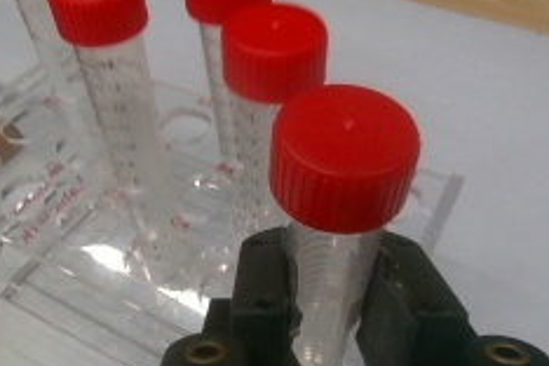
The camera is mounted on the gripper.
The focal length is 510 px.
The camera sees the red cap located at (x=343, y=158) at a depth of 5.5 centimeters.
Side to side, the width of the red cap located at (x=343, y=158) is about 1.5 centimeters.
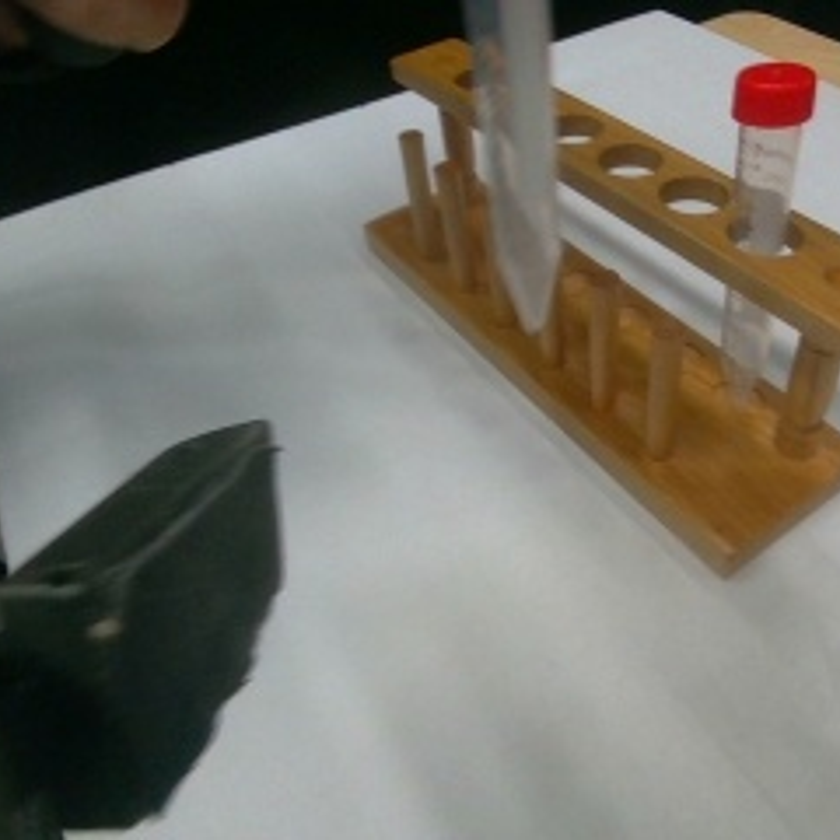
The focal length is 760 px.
The camera sees the red cap located at (x=771, y=85) at a depth of 19.3 centimeters.
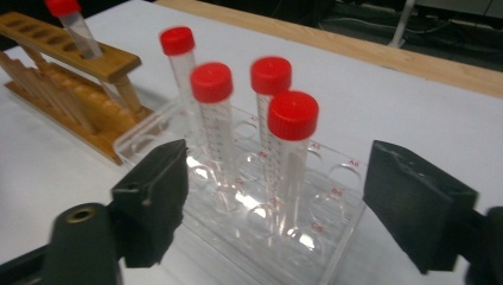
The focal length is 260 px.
The camera sees the wooden tube rack at a depth of 23.0 centimeters.
